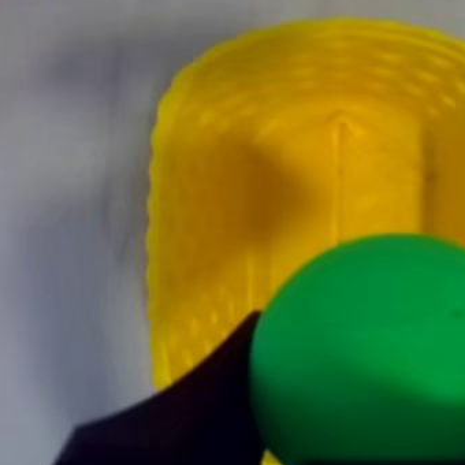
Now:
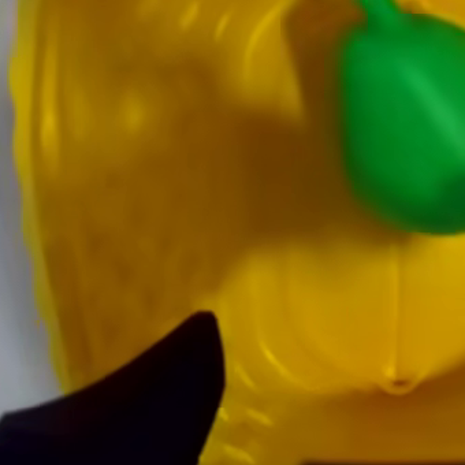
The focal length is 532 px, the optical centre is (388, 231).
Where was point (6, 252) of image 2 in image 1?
[86, 268]
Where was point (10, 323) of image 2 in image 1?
[80, 319]
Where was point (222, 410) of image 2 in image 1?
hidden
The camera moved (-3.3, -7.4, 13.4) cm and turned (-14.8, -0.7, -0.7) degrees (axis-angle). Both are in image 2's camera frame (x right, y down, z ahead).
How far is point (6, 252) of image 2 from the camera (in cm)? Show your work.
In image 1: (86, 268)
Lens distortion: too large to triangulate
Estimated depth ≈ 20.6 cm
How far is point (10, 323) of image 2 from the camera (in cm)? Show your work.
In image 1: (80, 319)
Lens distortion: too large to triangulate
Estimated depth ≈ 21.6 cm
